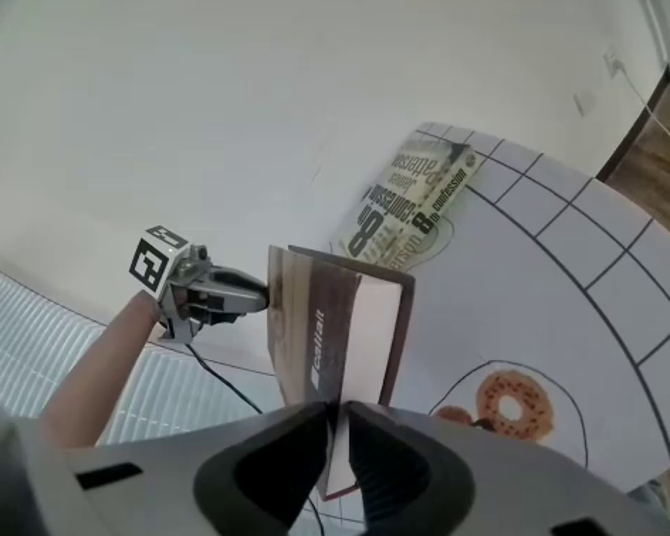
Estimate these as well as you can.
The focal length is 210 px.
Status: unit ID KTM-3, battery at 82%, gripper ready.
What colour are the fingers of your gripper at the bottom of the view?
Black
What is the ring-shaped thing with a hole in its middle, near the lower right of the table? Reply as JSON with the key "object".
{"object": "doughnut"}
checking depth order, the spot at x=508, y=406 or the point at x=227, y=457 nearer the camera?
point at x=227, y=457
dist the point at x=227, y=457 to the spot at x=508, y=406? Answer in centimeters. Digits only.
19.7
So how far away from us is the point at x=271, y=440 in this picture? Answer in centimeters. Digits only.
5.7
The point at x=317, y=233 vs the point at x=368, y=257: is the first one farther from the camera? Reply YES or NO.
YES
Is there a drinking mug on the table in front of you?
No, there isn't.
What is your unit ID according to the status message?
KTM-3
